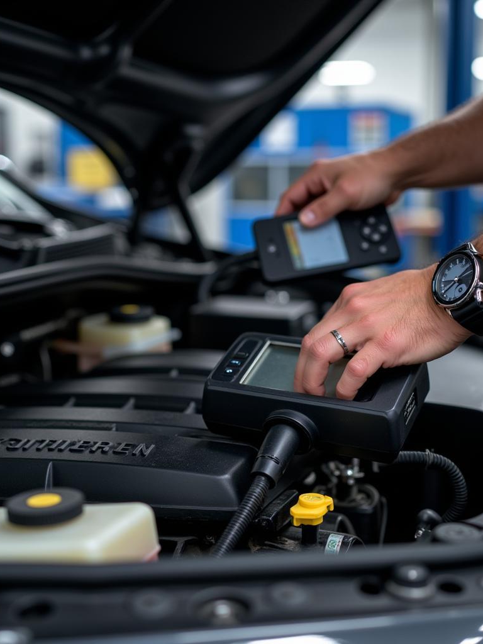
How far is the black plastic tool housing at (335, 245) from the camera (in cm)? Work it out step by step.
Edge pixels: (257, 253), (394, 229)
Actual size ≈ 23.4 cm
Apparent size = sqrt((394 - 257)^2 + (253 - 229)^2) = 139 px
Focal length ≈ 720 px
Depth = focal length * actual size / apparent size = 720 * 23.4 / 139 = 121.2 cm
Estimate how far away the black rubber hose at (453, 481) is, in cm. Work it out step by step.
Edge pixels: (403, 451), (459, 518)
Actual size ≈ 9.0 cm
Apparent size = sqrt((459 - 403)^2 + (518 - 451)^2) = 87 px
Depth = focal length * actual size / apparent size = 720 * 9.0 / 87 = 74.5 cm
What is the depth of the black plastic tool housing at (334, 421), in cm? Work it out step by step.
Edge pixels: (207, 376), (417, 415)
Actual size ≈ 21.3 cm
Apparent size = sqrt((417 - 207)^2 + (415 - 376)^2) = 214 px
Depth = focal length * actual size / apparent size = 720 * 21.3 / 214 = 71.7 cm
